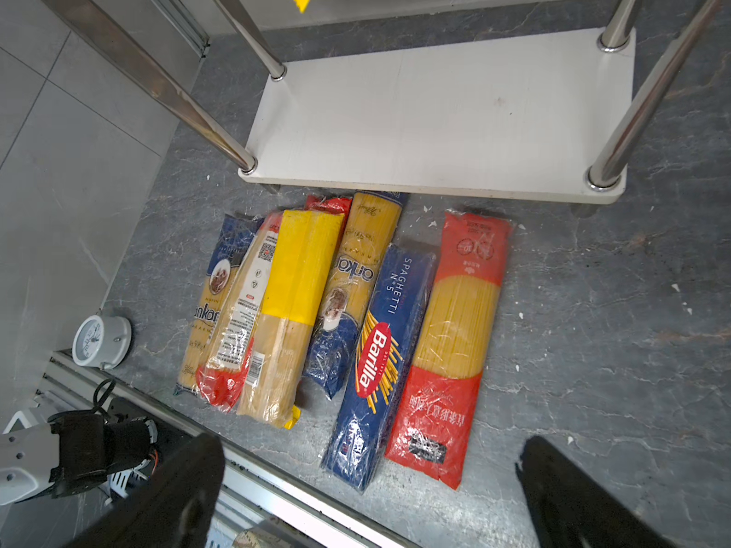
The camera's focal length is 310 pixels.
Input: From the camera's view, does the red-ended pack at pixel (438, 406) add to the count of things on the gripper's right side?
Output: yes
Input: If the photo is rotated 90 degrees clockwise, which ends up farther right: the blue Barilla pack at pixel (397, 305) or the red-ended pack at pixel (438, 406)?
Output: the blue Barilla pack
Input: Would moving the gripper right in the camera's view bring it closer to the red-ended pack at pixel (438, 406)?
Output: yes
